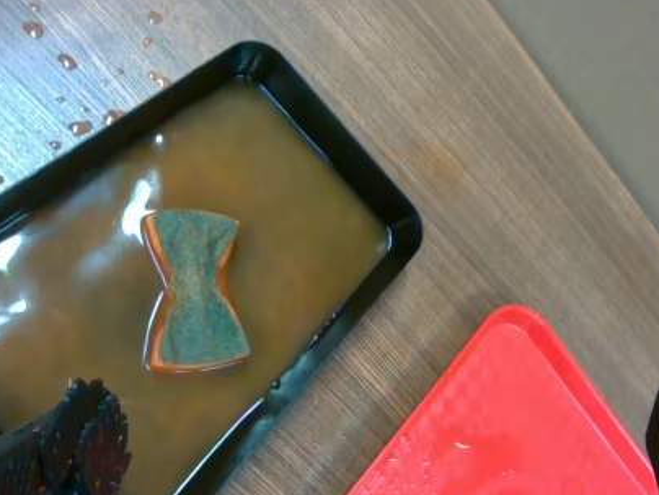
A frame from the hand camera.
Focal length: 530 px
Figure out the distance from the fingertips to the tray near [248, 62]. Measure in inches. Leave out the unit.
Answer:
13
